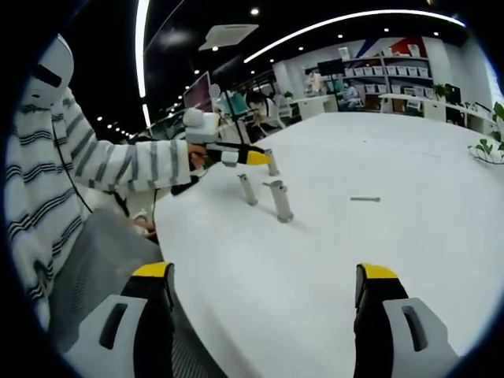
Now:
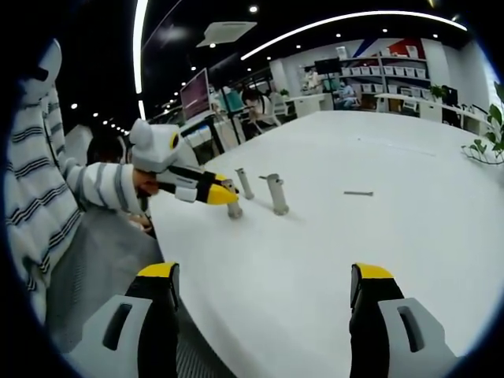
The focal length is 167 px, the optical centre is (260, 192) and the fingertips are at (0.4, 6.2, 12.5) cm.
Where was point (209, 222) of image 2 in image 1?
[212, 228]
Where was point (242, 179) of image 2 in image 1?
[245, 185]
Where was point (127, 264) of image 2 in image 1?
[127, 268]
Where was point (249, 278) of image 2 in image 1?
[252, 286]
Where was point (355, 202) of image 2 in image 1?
[361, 208]
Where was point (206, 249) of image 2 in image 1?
[209, 255]
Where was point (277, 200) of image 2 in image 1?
[281, 207]
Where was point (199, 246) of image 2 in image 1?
[202, 252]
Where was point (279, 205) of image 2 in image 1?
[283, 212]
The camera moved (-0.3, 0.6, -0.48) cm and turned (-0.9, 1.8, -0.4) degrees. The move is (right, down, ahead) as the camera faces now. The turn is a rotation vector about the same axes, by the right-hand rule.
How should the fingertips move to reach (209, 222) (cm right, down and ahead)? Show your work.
Match in image 1: (212, 228)
Lens distortion: small
Without the rotation = (212, 228) rotated by (0.9, -1.8, 0.4) degrees = (206, 225)
Disparity in x = 206 − 209 = -3 px, too small to triangulate
Depth ≈ 30.2 cm
Right of the camera ≈ -9.6 cm
Down from the camera ≈ 5.7 cm
Offset = (right, down, depth) − fingertips = (-9.6, 5.7, 30.2) − (0.4, 6.2, 12.5) = (-10.0, -0.5, 17.7) cm
Between the fingers? no
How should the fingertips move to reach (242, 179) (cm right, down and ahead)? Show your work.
Match in image 1: (245, 185)
Lens distortion: small
Without the rotation = (245, 185) rotated by (0.9, -1.8, 0.4) degrees = (240, 182)
Disparity in y = 182 − 179 = 3 px, too small to triangulate
Depth ≈ 31.0 cm
Right of the camera ≈ -3.2 cm
Down from the camera ≈ -2.5 cm
Offset = (right, down, depth) − fingertips = (-3.2, -2.5, 31.0) − (0.4, 6.2, 12.5) = (-3.6, -8.7, 18.5) cm
Between the fingers? no
